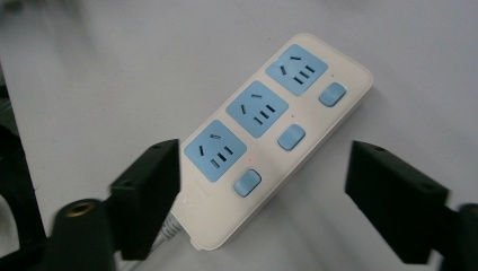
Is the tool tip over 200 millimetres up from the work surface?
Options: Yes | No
No

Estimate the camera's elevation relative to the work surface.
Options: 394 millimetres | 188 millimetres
188 millimetres

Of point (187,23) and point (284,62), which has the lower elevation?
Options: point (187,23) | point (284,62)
point (187,23)

